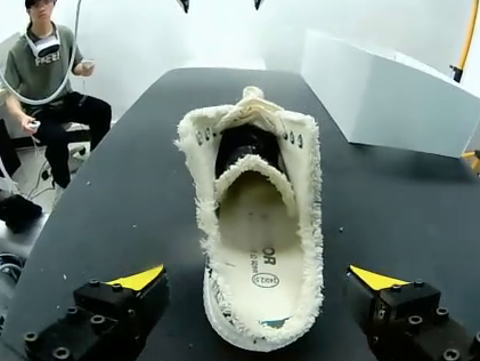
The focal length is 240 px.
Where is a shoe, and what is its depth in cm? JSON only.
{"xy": [276, 304], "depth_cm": 12.8}
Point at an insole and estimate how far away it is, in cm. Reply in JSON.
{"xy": [276, 278], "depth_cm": 14.0}
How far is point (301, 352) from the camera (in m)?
0.132
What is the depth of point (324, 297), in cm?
16.5
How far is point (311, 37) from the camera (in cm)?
49.8
